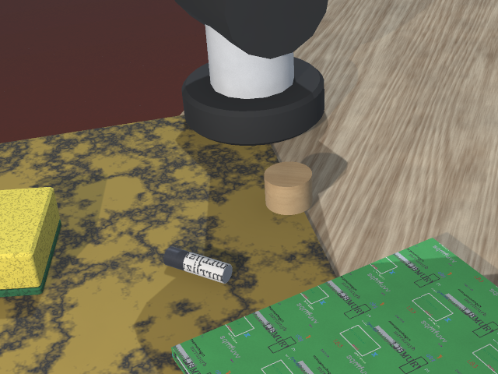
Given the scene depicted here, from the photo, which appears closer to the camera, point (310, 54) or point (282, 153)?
point (282, 153)

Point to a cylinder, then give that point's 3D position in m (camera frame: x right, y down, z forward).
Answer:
(288, 188), at (0.030, 0.001, 0.630)

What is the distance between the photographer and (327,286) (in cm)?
55.3

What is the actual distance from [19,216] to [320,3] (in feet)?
1.015

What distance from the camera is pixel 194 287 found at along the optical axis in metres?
0.576

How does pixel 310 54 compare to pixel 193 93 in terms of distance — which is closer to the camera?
pixel 193 93

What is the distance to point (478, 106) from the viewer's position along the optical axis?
2.565 feet

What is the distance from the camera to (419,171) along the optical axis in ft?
2.267

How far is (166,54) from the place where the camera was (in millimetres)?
3302

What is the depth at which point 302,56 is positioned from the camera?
90.4cm

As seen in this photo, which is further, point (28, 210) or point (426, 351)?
point (28, 210)

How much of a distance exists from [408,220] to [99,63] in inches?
109.25

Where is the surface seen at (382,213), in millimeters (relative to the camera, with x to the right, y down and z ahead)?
(105, 21, 642)

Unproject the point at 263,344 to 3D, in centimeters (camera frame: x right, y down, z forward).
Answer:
(0.9, 9.8, 51.0)

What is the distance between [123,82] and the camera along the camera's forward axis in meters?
3.095

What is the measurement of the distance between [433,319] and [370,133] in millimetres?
266

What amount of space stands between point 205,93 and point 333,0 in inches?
14.19

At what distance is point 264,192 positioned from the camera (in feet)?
2.206
